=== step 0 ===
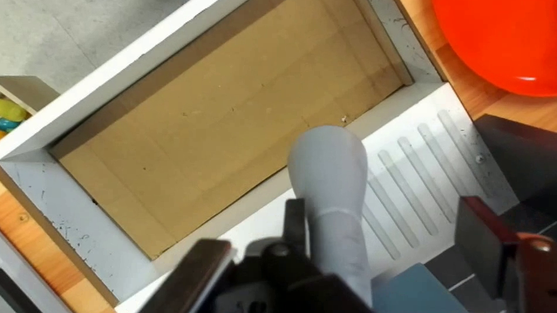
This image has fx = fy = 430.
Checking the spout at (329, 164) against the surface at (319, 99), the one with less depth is the spout at (329, 164).
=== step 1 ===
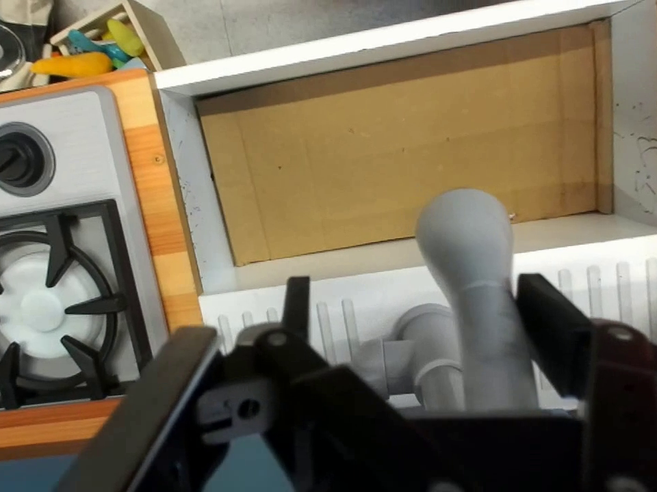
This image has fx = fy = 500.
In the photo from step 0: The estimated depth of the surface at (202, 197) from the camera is 0.444 m.
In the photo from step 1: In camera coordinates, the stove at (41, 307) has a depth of 0.348 m.
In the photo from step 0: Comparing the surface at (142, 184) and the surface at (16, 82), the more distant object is the surface at (16, 82).
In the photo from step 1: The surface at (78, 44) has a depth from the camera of 0.771 m.
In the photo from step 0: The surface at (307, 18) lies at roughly 0.402 m from the camera.
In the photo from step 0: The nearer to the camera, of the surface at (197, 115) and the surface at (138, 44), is the surface at (138, 44).
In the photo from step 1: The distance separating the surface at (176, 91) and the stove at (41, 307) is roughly 0.181 m.
